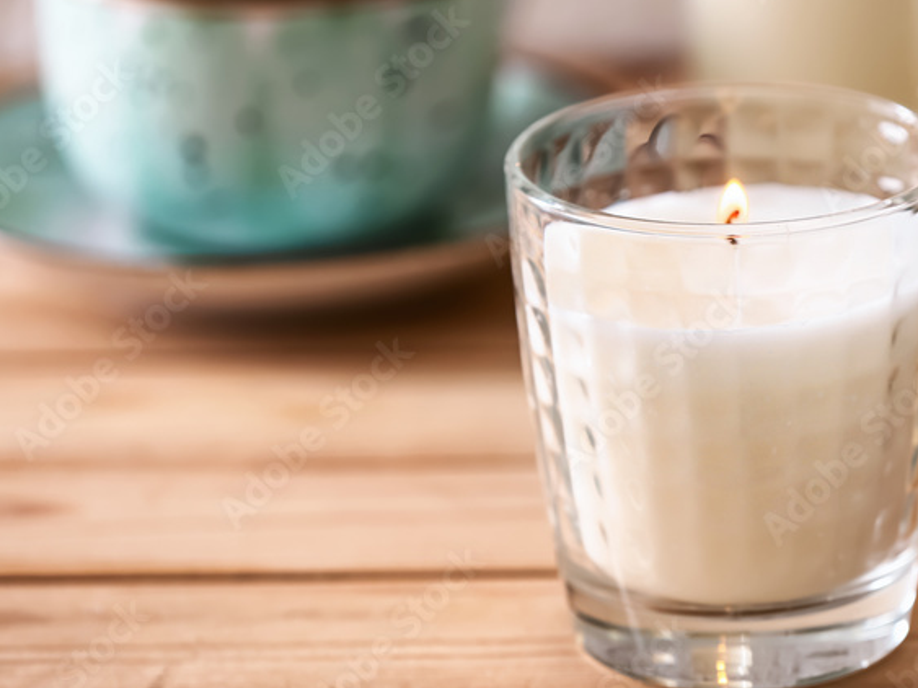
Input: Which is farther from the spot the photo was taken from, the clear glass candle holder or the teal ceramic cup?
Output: the teal ceramic cup
